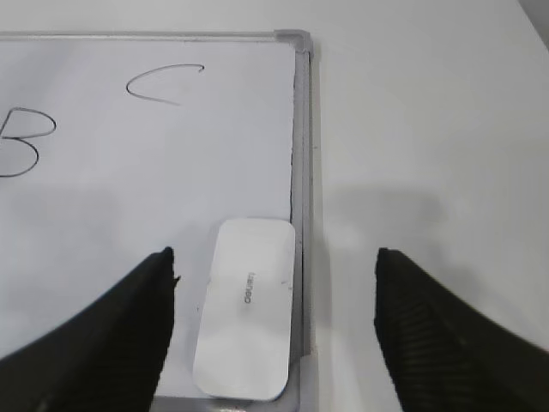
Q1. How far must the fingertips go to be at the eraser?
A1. ~18.4 centimeters

